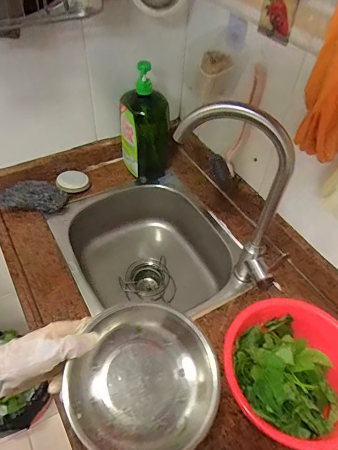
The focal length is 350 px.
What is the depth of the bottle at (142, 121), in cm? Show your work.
Edge pixels: (141, 60), (150, 182)
True span across the line of sight ≈ 29.6 cm
Apparent span = √((150 − 141)² + (182 − 60)²) = 122 px
Depth = focal length × true span ÷ apparent span = 350 × 29.6 ÷ 122 = 84.9 cm
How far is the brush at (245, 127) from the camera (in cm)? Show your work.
Edge pixels: (263, 65), (221, 179)
True span across the line of sight ≈ 26.2 cm
Apparent span = √((263 − 221)² + (179 − 65)²) = 121 px
Depth = focal length × true span ÷ apparent span = 350 × 26.2 ÷ 121 = 75.8 cm
